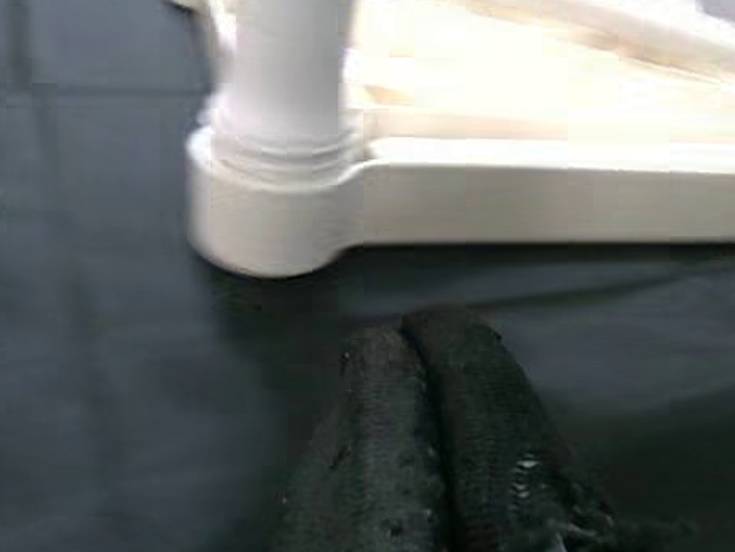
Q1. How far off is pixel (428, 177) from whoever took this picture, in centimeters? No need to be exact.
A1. 23 cm

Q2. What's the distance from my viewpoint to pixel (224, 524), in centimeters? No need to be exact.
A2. 15 cm

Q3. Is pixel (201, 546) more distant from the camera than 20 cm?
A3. no

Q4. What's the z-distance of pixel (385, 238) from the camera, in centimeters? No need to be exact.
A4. 24 cm

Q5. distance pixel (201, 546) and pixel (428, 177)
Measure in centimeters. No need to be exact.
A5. 14 cm

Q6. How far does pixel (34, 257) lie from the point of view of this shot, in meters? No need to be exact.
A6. 0.21 m

